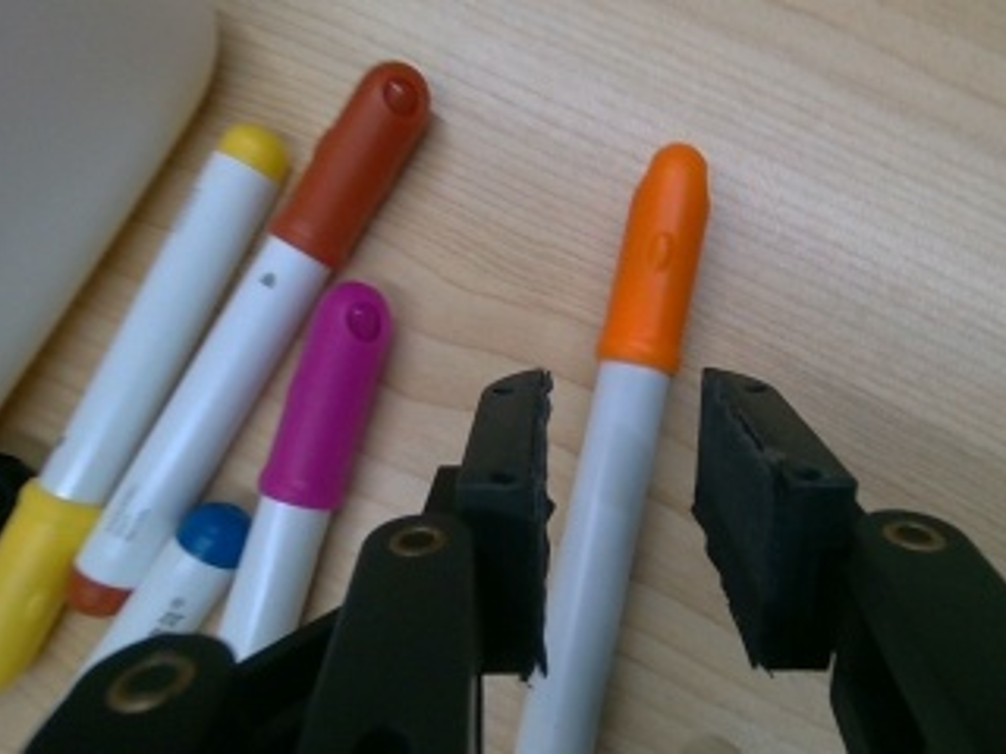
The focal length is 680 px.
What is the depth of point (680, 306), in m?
0.137
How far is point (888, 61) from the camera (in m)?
0.150
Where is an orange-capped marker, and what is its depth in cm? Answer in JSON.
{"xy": [639, 378], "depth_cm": 13.5}
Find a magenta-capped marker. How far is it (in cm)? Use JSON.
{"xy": [312, 413], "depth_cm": 13.8}
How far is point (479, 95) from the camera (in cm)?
15.8
